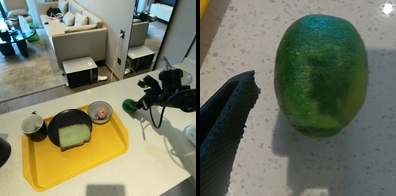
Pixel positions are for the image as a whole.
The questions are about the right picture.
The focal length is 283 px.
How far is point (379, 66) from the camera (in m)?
0.241
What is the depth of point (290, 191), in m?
0.213
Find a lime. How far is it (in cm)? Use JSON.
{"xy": [320, 75], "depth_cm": 16.9}
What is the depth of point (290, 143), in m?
0.218
